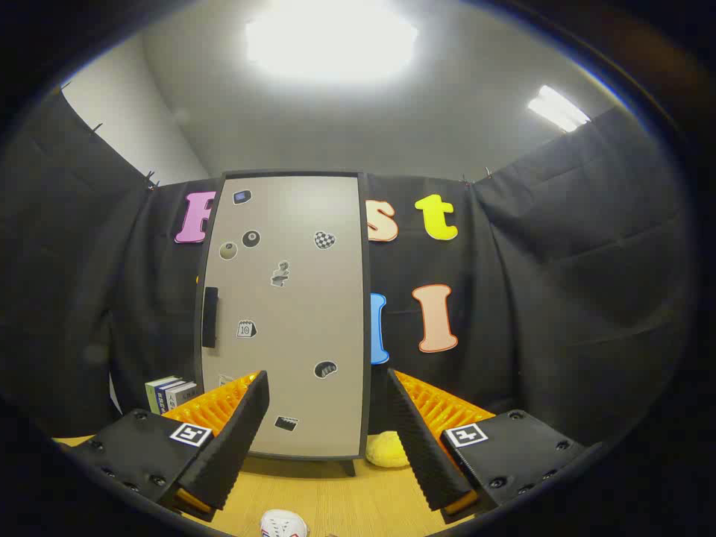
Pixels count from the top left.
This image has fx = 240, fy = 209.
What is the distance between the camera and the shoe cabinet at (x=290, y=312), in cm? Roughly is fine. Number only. 47
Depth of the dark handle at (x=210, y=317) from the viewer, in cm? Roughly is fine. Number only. 43
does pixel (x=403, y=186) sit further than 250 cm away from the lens No
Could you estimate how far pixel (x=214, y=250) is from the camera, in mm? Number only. 483
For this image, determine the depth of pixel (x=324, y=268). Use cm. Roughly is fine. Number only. 51
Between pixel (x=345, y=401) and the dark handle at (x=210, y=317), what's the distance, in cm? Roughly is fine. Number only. 34
